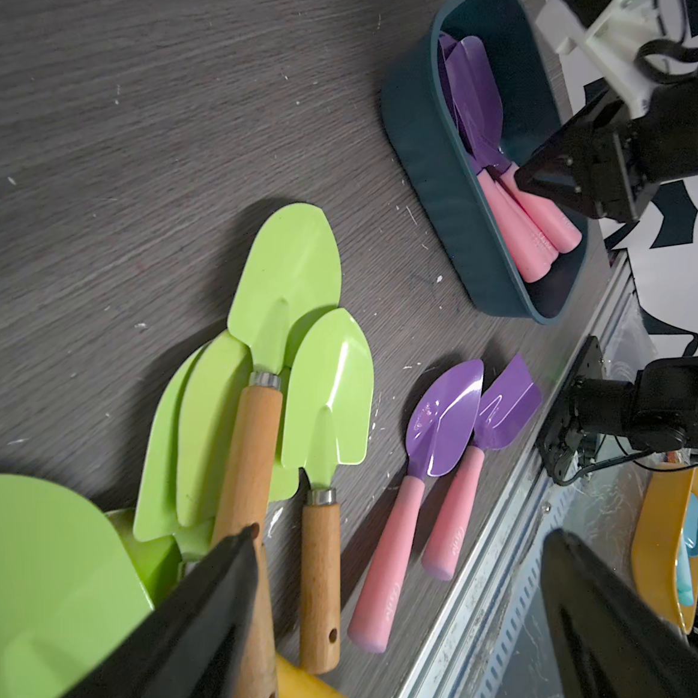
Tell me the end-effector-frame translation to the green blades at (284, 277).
62 millimeters left, then 8 millimeters up, then 162 millimeters forward
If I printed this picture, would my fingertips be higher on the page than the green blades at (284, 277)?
no
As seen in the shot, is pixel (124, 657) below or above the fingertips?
below
